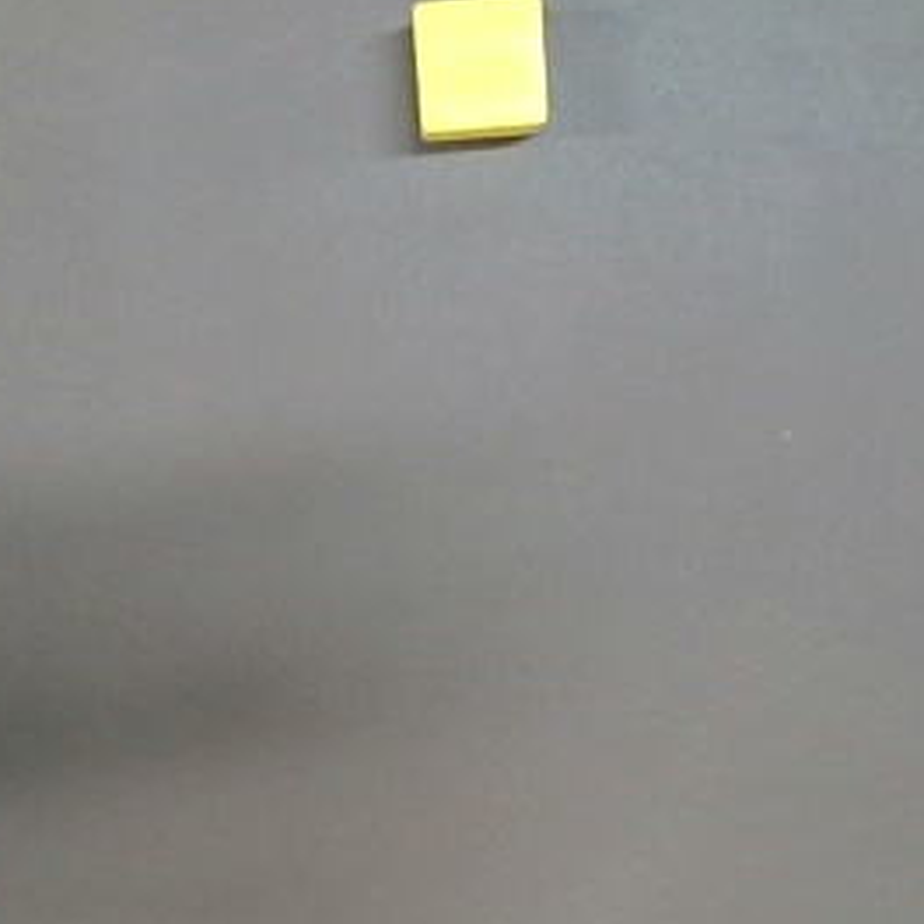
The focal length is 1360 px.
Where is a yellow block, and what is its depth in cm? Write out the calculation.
Pixel: (481, 50)
Edge pixels: (419, 72), (545, 63)
Apparent size = sqrt((545 - 419)^2 + (72 - 63)^2) = 126 px
Real size ≈ 4.8 cm
Distance = focal length * real size / apparent size = 1360 * 4.8 / 126 = 51.8 cm
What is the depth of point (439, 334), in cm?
58.4
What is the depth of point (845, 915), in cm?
63.9
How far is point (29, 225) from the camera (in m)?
0.576
